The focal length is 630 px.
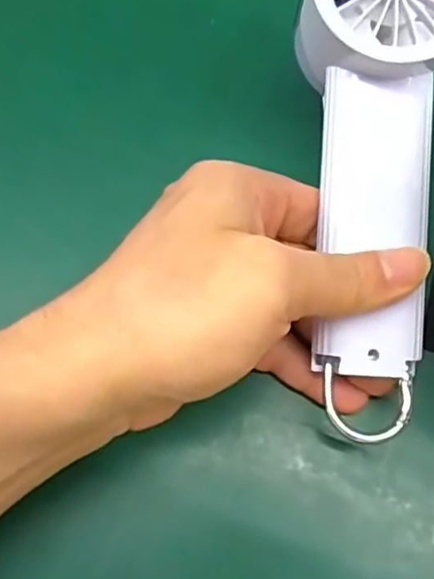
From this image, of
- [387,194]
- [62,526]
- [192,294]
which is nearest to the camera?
[192,294]

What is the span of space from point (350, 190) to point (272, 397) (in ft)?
0.307

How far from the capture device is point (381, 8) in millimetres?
215

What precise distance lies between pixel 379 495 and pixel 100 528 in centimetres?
11.1

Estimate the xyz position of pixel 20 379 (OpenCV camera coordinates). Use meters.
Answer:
(-0.058, 0.026, 0.190)

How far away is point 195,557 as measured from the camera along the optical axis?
252 millimetres

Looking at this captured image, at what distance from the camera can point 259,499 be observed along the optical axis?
0.837 ft

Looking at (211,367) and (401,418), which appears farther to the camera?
(401,418)

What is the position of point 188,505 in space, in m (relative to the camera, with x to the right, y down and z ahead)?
(-0.011, 0.086, 0.256)

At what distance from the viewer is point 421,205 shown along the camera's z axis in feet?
0.746

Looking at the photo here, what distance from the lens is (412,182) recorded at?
0.227 m

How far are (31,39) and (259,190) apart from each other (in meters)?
0.183

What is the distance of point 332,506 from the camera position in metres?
0.252

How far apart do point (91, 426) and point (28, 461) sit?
0.023 meters

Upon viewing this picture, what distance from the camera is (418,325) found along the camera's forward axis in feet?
0.759

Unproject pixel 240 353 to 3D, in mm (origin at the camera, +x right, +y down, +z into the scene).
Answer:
(7, 19, 189)

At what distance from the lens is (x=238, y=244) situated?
18.5 cm

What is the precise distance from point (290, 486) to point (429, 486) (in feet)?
0.186

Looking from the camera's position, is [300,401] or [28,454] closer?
[28,454]

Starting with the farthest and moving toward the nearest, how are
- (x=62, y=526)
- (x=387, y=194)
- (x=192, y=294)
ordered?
(x=62, y=526) > (x=387, y=194) > (x=192, y=294)

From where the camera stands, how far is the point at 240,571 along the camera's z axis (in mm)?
250

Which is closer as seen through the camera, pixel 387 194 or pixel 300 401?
pixel 387 194
